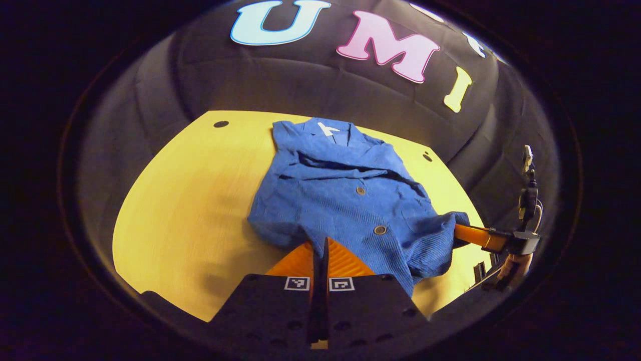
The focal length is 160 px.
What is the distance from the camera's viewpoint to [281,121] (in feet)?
1.39

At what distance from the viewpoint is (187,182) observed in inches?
10.45

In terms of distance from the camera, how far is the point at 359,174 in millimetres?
362

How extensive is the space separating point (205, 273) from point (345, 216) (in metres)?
0.28

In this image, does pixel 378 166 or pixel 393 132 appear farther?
pixel 393 132

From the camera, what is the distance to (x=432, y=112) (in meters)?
0.55

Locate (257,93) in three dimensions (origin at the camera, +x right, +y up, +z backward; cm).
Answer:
(-23.0, 37.4, -46.8)

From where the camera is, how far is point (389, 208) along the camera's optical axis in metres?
0.32

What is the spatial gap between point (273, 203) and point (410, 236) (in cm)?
27.5

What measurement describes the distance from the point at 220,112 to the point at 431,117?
3.160 ft

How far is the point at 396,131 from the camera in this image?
66.8cm

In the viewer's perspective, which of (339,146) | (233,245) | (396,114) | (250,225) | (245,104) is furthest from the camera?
(396,114)

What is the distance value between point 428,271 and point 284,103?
693 mm

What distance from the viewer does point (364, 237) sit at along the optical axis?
0.27m

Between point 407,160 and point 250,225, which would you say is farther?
point 407,160

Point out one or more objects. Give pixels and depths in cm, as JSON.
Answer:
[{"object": "blue corduroy shirt", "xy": [350, 195], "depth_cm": 32.3}, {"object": "black cloth wall", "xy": [320, 85], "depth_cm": 47.7}, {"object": "yellow wooden table", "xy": [190, 210], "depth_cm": 22.6}]

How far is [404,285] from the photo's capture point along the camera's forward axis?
0.17 meters

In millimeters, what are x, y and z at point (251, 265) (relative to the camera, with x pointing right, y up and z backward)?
(-104, -141, -196)
